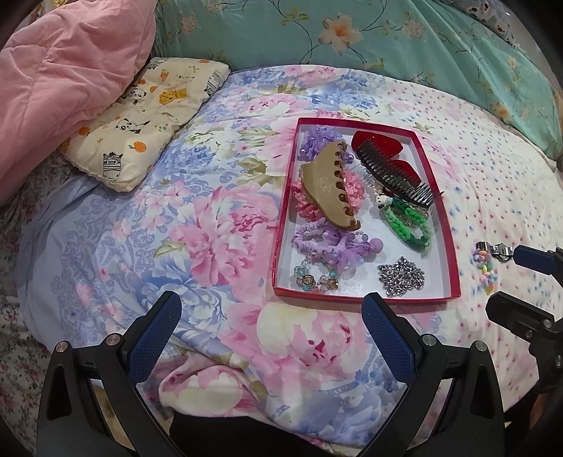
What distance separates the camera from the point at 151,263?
253 mm

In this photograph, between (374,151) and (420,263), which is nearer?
(420,263)

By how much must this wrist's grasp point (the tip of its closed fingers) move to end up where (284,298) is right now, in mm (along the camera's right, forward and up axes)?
(13, 83, -34)

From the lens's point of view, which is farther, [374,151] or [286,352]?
[374,151]

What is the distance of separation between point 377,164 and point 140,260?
0.346 m

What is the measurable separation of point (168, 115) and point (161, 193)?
0.722 ft

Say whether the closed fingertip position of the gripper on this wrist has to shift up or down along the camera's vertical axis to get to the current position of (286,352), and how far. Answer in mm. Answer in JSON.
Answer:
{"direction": "down", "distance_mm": 81}

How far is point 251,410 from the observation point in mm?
138

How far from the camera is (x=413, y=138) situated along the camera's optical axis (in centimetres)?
29.6

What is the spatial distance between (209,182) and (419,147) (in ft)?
1.136

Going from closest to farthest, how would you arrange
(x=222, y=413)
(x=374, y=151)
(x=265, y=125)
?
1. (x=222, y=413)
2. (x=374, y=151)
3. (x=265, y=125)

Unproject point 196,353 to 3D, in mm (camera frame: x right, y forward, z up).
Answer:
(-72, 175, -117)

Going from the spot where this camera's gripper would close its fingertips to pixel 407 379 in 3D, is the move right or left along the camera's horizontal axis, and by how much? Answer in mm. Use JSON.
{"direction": "right", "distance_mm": 52}

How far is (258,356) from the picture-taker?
0.620 ft

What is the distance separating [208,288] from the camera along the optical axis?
230 millimetres

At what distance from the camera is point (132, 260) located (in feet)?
0.842

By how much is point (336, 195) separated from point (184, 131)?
1.193ft

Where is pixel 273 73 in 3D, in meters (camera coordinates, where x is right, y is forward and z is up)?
(0.005, 0.443, 0.398)

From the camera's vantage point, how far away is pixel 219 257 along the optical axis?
0.809ft

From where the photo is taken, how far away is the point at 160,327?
80mm

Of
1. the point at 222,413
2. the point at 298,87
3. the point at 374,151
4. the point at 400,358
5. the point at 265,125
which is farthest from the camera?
the point at 298,87

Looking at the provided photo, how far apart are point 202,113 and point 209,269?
38.7cm

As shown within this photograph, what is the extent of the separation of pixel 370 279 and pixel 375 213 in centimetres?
9.0

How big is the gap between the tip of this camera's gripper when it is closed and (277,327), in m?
0.089

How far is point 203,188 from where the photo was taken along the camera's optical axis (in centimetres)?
30.9

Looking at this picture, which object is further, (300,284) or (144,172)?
(144,172)

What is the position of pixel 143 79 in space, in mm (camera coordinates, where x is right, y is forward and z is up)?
(-349, 407, 415)
